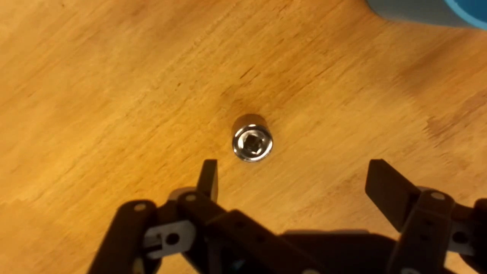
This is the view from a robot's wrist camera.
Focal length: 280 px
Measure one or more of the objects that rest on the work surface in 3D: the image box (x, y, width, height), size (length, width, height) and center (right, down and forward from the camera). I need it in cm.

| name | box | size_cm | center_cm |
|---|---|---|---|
| silver metal socket | [232, 114, 41, 48] | [2.8, 2.6, 2.3] | [0.6, -0.1, 19.1] |

